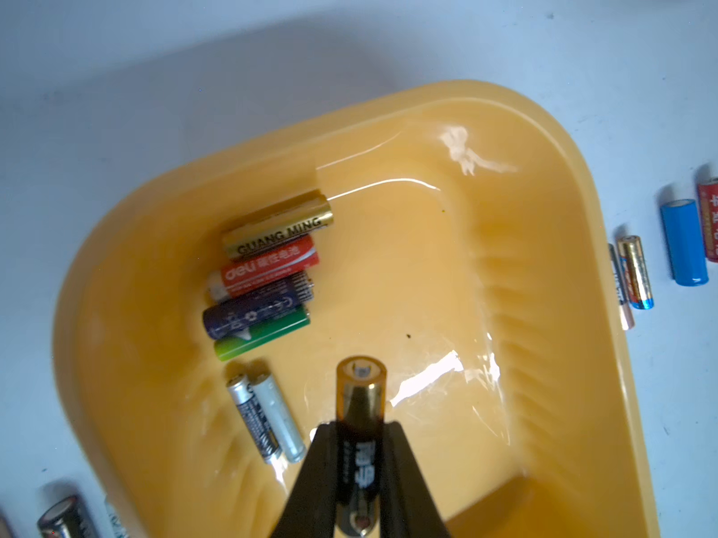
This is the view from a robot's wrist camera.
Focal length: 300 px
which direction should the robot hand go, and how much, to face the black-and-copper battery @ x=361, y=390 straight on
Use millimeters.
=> 0 mm left, 26 mm up
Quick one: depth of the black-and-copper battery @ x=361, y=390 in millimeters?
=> 77 mm
